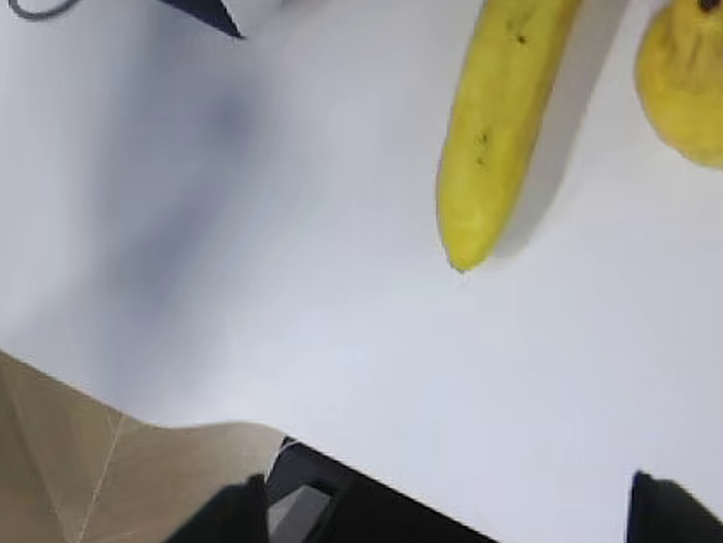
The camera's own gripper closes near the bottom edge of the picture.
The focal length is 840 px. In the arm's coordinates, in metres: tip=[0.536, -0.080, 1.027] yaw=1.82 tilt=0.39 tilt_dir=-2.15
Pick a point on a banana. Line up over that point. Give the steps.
Banana: pixel (498, 102)
Going straight down, the gripper lands at: (578, 351)
Error right in the picture ≈ -0.025 m
Error up in the picture ≈ 0.088 m
Picture right, in the arm's axes = (cos(yaw), sin(yaw)) = (cos(1.82), sin(1.82)) = (-0.247, 0.969)
Picture up, in the arm's axes = (-sin(yaw), cos(yaw)) = (-0.969, -0.247)
Move = error right × picture right + error up × picture up = -0.025 × (-0.247, 0.969) + 0.088 × (-0.969, -0.247) = (-0.079, -0.046) m
New position = tip + move = (0.536, -0.080) + (-0.079, -0.046) = (0.457, -0.126) m
Distance to move = √((-0.079)² + (-0.046)²) = 0.091 m
Lined up already (within 0.02 m)? 0.091 ≥ 0.02, so no
